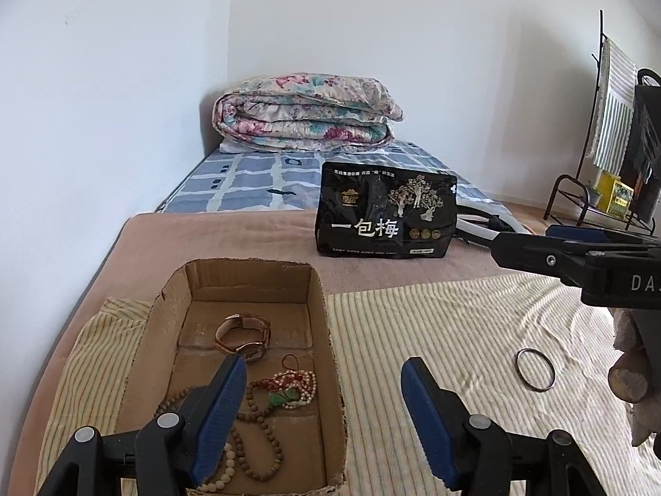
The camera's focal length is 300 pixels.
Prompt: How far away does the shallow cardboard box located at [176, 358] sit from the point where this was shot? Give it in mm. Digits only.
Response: 298

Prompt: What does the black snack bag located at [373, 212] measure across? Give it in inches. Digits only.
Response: 5.9

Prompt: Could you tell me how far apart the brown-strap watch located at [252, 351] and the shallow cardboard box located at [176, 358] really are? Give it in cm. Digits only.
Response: 8.9

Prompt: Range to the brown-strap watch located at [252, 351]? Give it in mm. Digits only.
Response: 298

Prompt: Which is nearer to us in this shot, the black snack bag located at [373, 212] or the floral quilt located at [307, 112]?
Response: black snack bag

